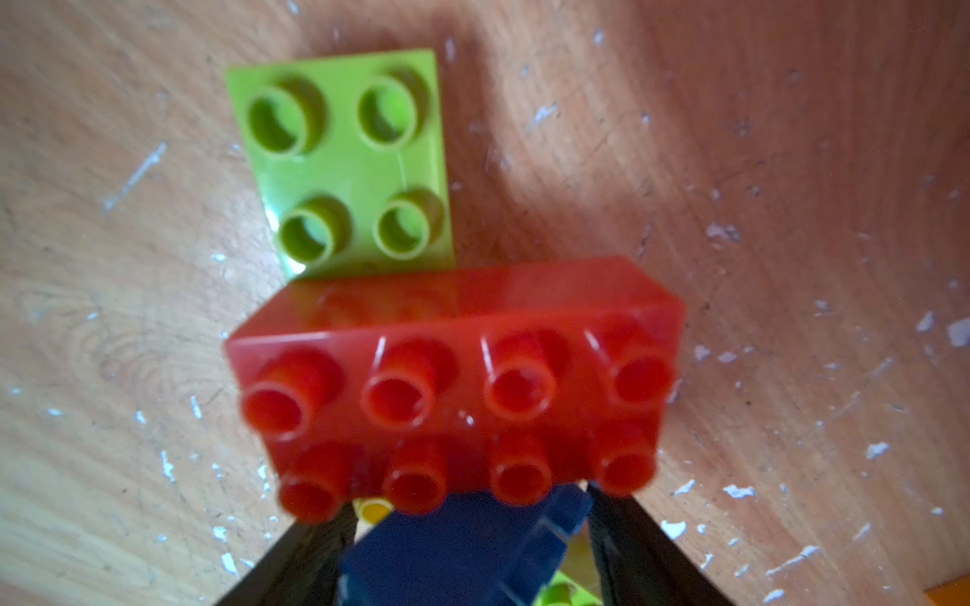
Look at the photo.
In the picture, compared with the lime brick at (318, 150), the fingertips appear lower.
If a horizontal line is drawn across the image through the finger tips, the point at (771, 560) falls below it.
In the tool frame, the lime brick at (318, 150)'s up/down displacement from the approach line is 8.3 centimetres up.
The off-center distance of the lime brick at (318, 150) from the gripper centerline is 2.7 centimetres to the left.
